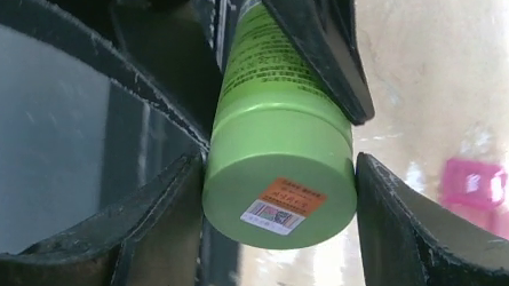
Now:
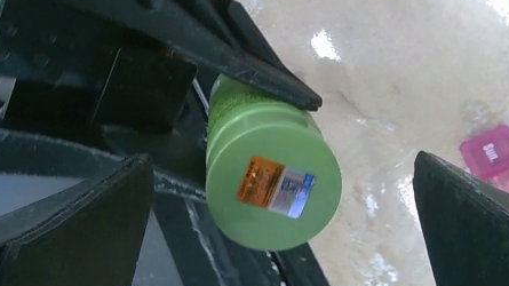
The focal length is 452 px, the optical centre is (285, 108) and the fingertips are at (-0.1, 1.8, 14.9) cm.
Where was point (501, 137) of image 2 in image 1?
[489, 175]
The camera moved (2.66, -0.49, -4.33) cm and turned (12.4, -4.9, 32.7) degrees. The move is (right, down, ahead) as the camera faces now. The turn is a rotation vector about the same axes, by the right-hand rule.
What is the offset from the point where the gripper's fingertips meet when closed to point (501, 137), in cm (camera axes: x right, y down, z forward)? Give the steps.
Match in image 1: (489, 175)
Lens distortion: small
Corrected for the turn = (489, 175) rotated by (-12.4, 4.9, -32.7) degrees = (575, 135)
Shift in x = 575 − 501 = 74 px
Pixels from centre = 575 − 285 = 290 px
Depth = (focal length × move right − pixels from centre × move ahead) / shift = (452 × 2.66 − 290 × (-4.33)) / 74 = (1202.32 − (-1255.7)) / 74 = 2458.02 / 74 = 33.2 cm
Right of the camera = (x − centre x) × depth / focal length = (501 − 285) × 33.2 / 452 = 15.9 cm
Down from the camera = (y − centre y) × depth / focal length = (137 − 108) × 33.2 / 452 = 2.1 cm
From the fingertips = (right, down, depth) − fingertips = (15.9, 2.1, 33.2) − (-0.1, 1.8, 14.9) = (16.0, 0.3, 18.3) cm
Between the fingers? no
